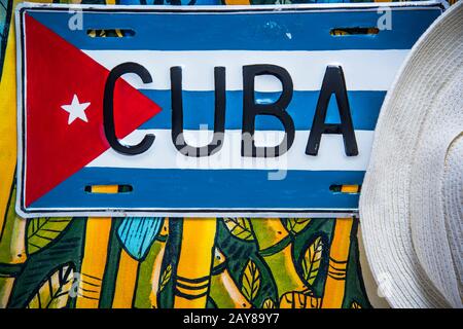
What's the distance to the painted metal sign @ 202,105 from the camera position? Around 496 mm
